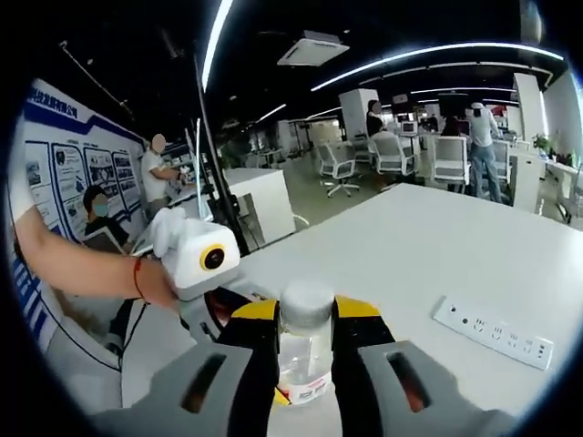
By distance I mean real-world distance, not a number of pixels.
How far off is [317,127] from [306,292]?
216.29 inches

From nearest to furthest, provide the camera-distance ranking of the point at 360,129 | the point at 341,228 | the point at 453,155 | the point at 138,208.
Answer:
the point at 341,228
the point at 453,155
the point at 138,208
the point at 360,129

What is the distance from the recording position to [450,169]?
1753mm

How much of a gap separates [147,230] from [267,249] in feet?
1.389

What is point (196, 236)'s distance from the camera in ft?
0.458

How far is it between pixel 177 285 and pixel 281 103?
219.97 inches

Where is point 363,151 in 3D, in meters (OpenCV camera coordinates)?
(1.218, -1.203, 3.576)

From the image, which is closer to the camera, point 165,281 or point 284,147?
point 165,281

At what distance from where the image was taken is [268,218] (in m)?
2.022

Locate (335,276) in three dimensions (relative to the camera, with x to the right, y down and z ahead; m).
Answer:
(0.069, 0.136, 0.386)

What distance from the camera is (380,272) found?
0.363m

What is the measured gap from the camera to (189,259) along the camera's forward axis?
5.27 inches

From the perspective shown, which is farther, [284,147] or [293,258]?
[284,147]

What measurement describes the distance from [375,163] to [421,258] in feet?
9.954

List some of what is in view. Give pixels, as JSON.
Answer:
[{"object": "white power strip", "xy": [492, 332]}]

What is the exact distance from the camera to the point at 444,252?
0.352m

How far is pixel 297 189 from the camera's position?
409.8cm

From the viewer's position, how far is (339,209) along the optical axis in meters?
2.724
